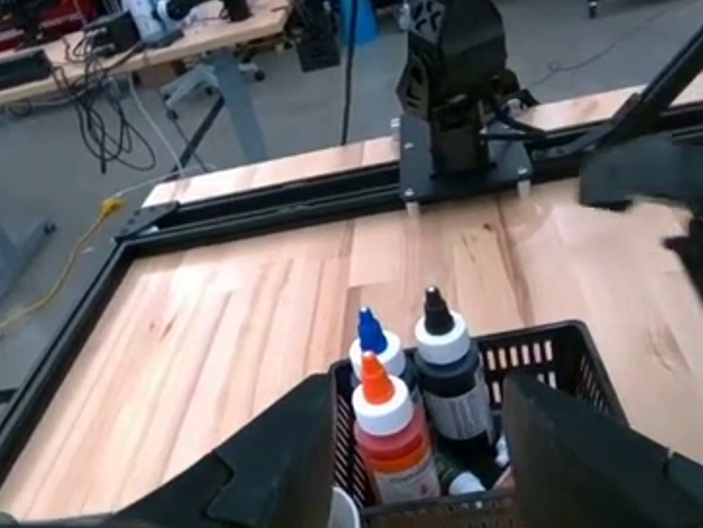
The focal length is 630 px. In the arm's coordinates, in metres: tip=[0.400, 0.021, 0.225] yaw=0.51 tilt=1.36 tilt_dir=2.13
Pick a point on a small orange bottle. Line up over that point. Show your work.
Small orange bottle: pixel (389, 429)
Going straight down, the gripper lands: below the picture
Gap right in the picture ≈ -0.031 m
Gap up in the picture ≈ 0.133 m
Picture right, in the arm's axes = (cos(yaw), sin(yaw)) = (cos(0.51), sin(0.51)) = (0.873, 0.488)
Picture up, in the arm's axes = (-sin(yaw), cos(yaw)) = (-0.488, 0.873)
Move = gap right × picture right + gap up × picture up = -0.031 × (0.873, 0.488) + 0.133 × (-0.488, 0.873) = (-0.092, 0.101) m
Target = tip + move = (0.400, 0.021) + (-0.092, 0.101) = (0.308, 0.122) m
Distance to move = √((-0.092)² + 0.101²) = 0.137 m
Already lined up (within 0.02 m)? 0.137 ≥ 0.02, so no
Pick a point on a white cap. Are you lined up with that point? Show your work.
White cap: pixel (441, 348)
Going straight down, the gripper lands: below the picture
Gap right in the picture ≈ -0.001 m
Gap up in the picture ≈ 0.171 m
Picture right, in the arm's axes = (cos(yaw), sin(yaw)) = (cos(0.51), sin(0.51)) = (0.873, 0.488)
Picture up, in the arm's axes = (-sin(yaw), cos(yaw)) = (-0.488, 0.873)
Move = gap right × picture right + gap up × picture up = -0.001 × (0.873, 0.488) + 0.171 × (-0.488, 0.873) = (-0.084, 0.149) m
Target = tip + move = (0.400, 0.021) + (-0.084, 0.149) = (0.316, 0.170) m
Distance to move = √((-0.084)² + 0.149²) = 0.171 m
Lined up (within 0.02 m)? 0.171 ≥ 0.02, so no
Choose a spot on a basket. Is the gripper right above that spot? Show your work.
Basket: pixel (548, 352)
Going straight down, the gripper lands: below the picture
Gap right in the picture ≈ 0.059 m
Gap up in the picture ≈ 0.214 m
Picture right, in the arm's axes = (cos(yaw), sin(yaw)) = (cos(0.51), sin(0.51)) = (0.873, 0.488)
Picture up, in the arm's axes = (-sin(yaw), cos(yaw)) = (-0.488, 0.873)
Move = gap right × picture right + gap up × picture up = 0.059 × (0.873, 0.488) + 0.214 × (-0.488, 0.873) = (-0.053, 0.216) m
Target = tip + move = (0.400, 0.021) + (-0.053, 0.216) = (0.347, 0.237) m
Distance to move = √((-0.053)² + 0.216²) = 0.222 m
Lined up (within 0.02 m)? 0.222 ≥ 0.02, so no
